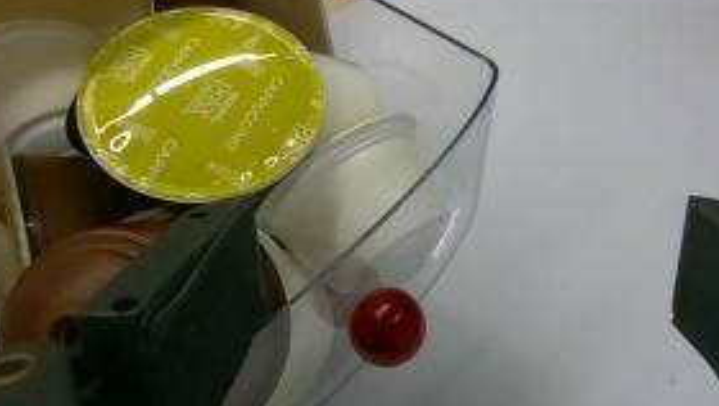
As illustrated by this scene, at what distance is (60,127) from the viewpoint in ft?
0.552

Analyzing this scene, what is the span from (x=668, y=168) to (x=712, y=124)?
1.97 inches

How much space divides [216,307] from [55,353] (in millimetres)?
21

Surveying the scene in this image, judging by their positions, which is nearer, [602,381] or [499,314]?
[602,381]

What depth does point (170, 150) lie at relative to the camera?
0.129 metres

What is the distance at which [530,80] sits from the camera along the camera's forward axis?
0.372 metres

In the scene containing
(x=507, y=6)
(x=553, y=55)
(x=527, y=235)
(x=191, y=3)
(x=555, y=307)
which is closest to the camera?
(x=191, y=3)

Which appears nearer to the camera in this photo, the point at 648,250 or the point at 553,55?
the point at 648,250

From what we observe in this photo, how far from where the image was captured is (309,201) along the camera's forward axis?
146mm

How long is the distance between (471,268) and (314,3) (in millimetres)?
155

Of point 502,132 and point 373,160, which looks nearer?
point 373,160

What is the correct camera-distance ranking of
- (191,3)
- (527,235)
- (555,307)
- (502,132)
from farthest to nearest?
(502,132) > (527,235) > (555,307) > (191,3)

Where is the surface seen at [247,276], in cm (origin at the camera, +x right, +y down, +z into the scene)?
(-1.8, 1.2, 9.3)

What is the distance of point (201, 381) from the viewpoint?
78 mm

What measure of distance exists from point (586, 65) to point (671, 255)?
16.8cm

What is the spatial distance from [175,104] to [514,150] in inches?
9.40

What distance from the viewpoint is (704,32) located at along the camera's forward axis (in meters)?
0.376

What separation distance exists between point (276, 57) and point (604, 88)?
0.285 m

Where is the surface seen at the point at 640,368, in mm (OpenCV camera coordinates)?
(119, 71, 225)

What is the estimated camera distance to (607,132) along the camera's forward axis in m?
0.324

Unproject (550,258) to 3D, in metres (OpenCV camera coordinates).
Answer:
(0.097, 0.028, 0.272)

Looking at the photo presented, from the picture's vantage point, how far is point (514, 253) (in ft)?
0.915

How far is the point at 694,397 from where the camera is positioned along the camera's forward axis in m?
0.212
